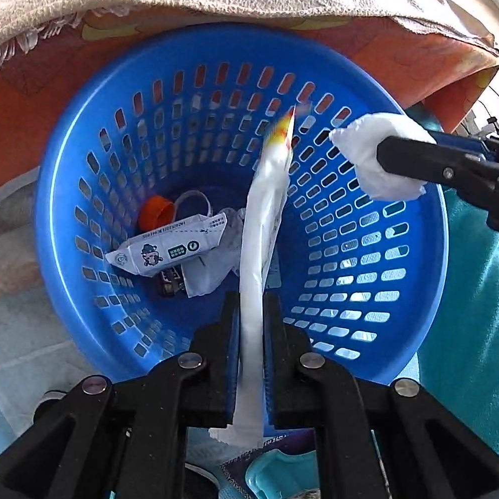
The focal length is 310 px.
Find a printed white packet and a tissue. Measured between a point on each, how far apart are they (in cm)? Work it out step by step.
Printed white packet: at (169, 249), depth ≈ 23.3 cm
Tissue: at (365, 139), depth ≈ 14.5 cm
Gap across the image ≈ 13.6 cm
Depth gap = 23.3 - 14.5 = 8.8 cm
Straight-line distance = √(gap across the image² + depth gap²) = √(13.6² + 8.8²) = 16.2 cm
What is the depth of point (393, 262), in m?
0.214
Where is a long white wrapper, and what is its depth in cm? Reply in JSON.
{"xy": [264, 232], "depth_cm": 13.2}
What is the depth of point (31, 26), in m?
0.079
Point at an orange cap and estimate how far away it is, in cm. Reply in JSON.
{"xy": [155, 209], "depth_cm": 34.4}
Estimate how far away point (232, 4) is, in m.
0.119
